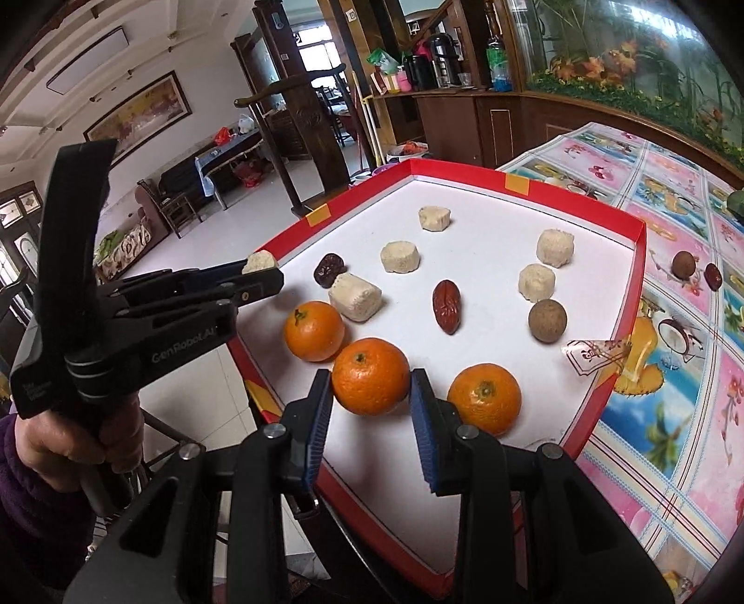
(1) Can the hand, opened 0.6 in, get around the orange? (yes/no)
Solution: No
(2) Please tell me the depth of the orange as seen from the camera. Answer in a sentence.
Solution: The orange lies at roughly 4.1 in from the camera.
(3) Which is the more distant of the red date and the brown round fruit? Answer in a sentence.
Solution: Measured from the camera, the farther of the red date and the brown round fruit is the red date.
